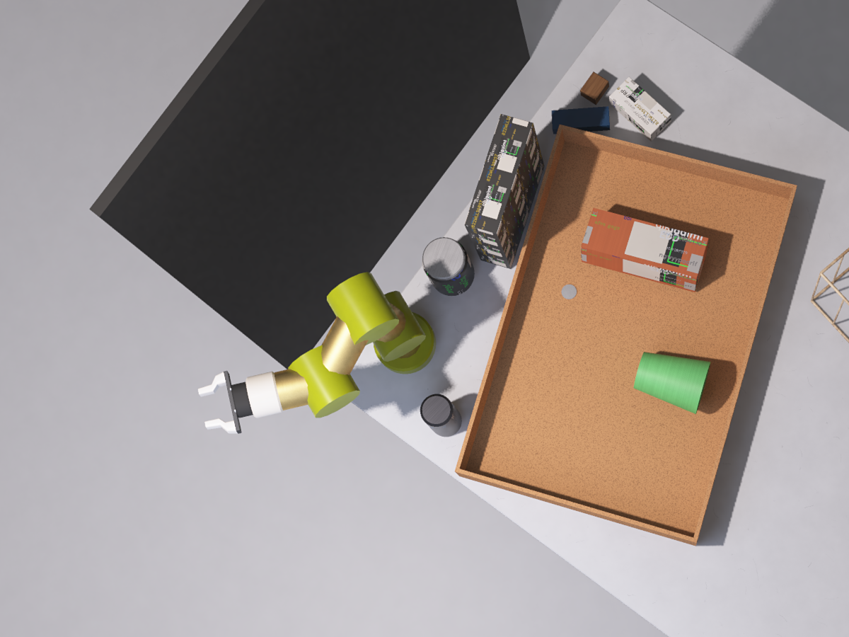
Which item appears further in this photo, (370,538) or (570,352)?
(370,538)

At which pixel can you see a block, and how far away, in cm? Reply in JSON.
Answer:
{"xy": [581, 119], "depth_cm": 318.0}

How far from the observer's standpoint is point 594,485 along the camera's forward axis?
3087mm

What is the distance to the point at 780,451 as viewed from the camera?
3.06m

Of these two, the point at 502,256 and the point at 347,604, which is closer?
the point at 502,256

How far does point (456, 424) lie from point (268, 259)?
2.017 ft

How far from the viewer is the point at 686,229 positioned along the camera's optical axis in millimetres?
3147

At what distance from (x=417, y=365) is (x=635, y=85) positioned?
592 mm

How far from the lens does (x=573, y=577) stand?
397.2cm

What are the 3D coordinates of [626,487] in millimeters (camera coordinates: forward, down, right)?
(3080, 274, 328)

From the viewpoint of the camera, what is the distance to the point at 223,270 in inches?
131.50

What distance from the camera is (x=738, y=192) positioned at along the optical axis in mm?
3148

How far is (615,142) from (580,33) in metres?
1.13

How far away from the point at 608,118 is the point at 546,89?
3.354ft

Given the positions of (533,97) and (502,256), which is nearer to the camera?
(502,256)

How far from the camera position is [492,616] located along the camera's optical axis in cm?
397.8

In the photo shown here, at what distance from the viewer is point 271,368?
4143mm

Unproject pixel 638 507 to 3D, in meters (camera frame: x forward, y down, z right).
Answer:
(3.071, 0.307, 0.347)
